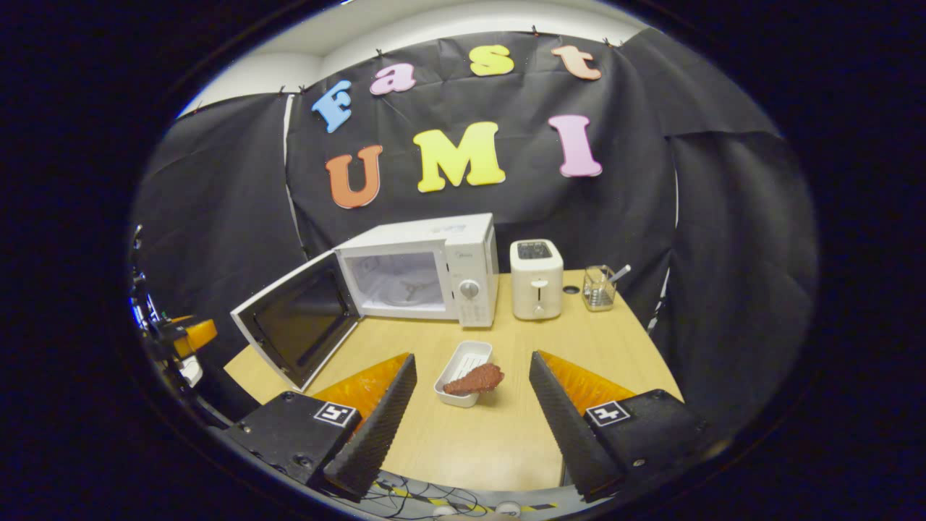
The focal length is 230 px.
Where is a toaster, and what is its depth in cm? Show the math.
Pixel: (535, 257)
Edge pixels: (511, 281), (561, 277)
Size in the image = sqrt((561 - 511)^2 + (281 - 277)^2) = 50 px
Real size ≈ 11.9 cm
Distance from the camera = focal length * real size / size in the image = 230 * 11.9 / 50 = 54.7 cm
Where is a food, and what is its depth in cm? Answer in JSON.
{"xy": [480, 380], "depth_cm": 30.5}
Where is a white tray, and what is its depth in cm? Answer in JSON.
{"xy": [474, 352], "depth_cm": 45.2}
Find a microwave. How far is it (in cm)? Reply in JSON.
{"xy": [413, 270], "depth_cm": 69.7}
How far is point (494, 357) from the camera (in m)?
0.450
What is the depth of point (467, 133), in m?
0.816
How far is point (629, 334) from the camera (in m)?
0.424
